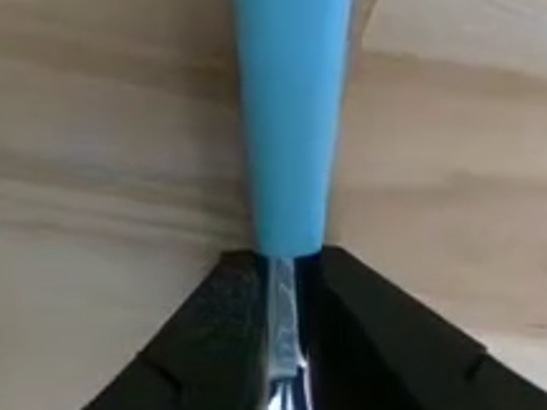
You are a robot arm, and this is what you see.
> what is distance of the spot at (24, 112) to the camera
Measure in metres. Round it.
Around 0.09 m.
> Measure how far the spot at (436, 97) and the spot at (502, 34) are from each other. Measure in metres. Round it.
About 0.01 m, straight-line.
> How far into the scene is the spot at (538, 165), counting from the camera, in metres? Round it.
Roughly 0.10 m.
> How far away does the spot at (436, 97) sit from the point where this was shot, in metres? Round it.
Roughly 0.10 m.
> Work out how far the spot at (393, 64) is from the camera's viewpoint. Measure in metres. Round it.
Its depth is about 0.09 m.
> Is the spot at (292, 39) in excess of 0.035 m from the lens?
yes
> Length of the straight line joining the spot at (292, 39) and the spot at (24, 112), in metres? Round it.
I get 0.03 m.
